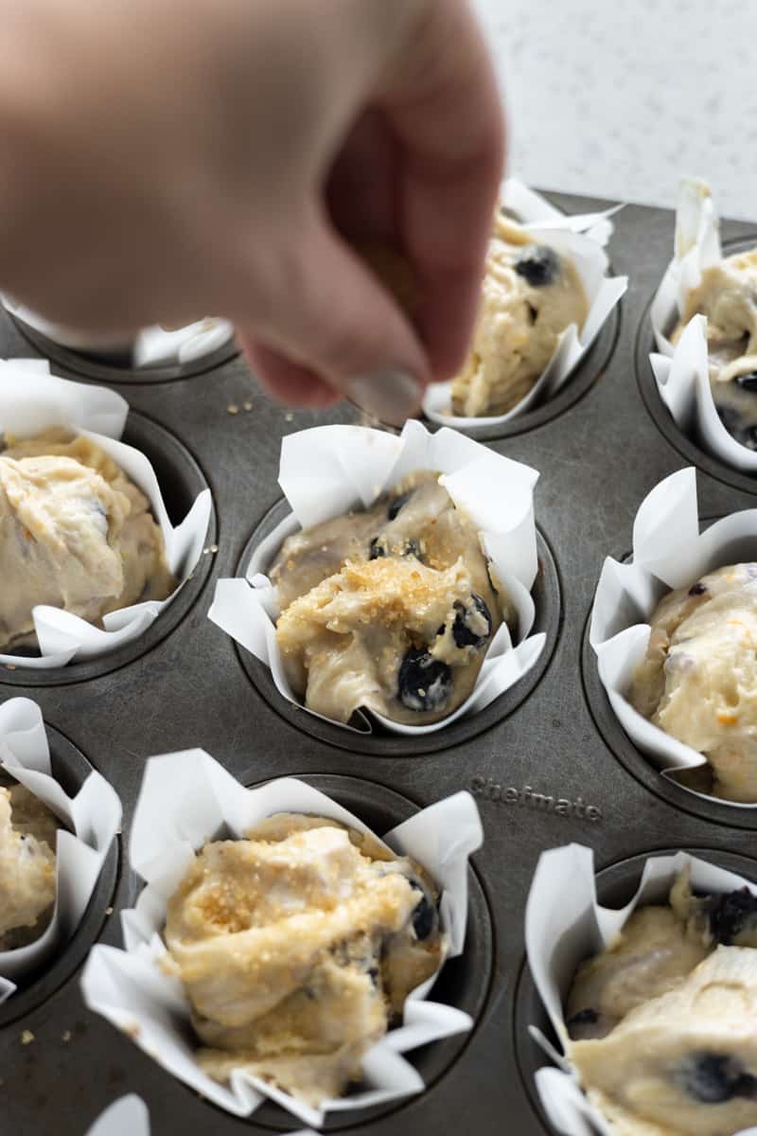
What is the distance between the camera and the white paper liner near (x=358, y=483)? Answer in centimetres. 44.4 centimetres
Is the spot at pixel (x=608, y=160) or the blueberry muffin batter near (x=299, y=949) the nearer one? the blueberry muffin batter near (x=299, y=949)
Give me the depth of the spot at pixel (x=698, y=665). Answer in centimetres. 40.2 centimetres
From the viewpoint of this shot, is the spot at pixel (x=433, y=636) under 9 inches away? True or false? false
